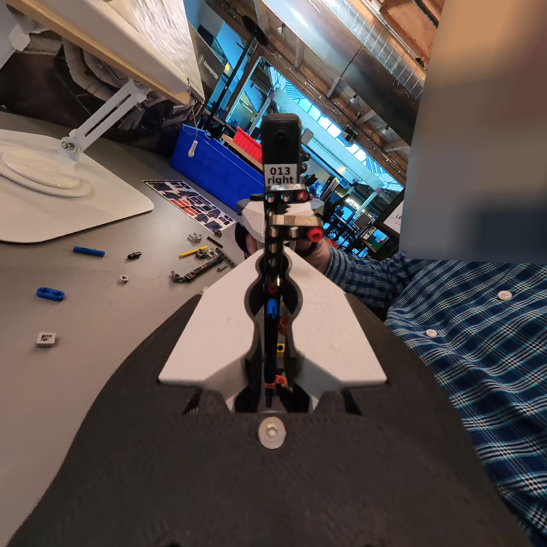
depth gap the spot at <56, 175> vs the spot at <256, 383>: 6.3 cm
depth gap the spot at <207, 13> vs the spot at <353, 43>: 166.3 cm
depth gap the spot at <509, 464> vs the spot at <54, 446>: 4.6 cm
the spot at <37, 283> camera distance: 17.3 cm
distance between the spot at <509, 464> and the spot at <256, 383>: 19.1 cm
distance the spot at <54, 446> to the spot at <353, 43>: 475.4 cm
